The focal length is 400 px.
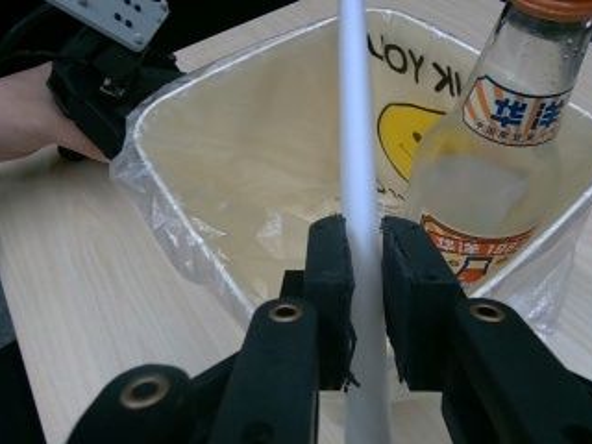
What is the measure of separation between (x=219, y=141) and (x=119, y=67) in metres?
0.127

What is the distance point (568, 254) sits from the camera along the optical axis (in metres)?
0.174

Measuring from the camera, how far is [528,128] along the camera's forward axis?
0.422 feet

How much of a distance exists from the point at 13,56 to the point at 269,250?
0.258 m

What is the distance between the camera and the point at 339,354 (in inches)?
3.03

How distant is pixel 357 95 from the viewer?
0.439 feet

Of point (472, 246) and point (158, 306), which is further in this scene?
point (158, 306)

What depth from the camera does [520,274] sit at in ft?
0.426

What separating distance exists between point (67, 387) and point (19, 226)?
0.154 m

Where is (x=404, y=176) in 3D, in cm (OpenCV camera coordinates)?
(7.6, -3.2, 27.7)

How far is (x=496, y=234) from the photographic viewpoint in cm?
15.7

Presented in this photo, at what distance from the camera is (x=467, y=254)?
170mm

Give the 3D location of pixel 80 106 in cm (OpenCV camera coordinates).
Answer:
(-15.1, -8.1, 29.4)

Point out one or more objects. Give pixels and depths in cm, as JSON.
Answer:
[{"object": "bin", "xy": [169, 158], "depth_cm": 18.6}, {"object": "thin white stick", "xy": [356, 139], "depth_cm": 12.2}]

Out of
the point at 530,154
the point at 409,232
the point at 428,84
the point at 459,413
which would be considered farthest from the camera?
the point at 428,84

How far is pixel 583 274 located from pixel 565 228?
7.00 inches

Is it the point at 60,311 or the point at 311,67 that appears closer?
the point at 311,67

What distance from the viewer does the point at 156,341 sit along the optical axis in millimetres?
274
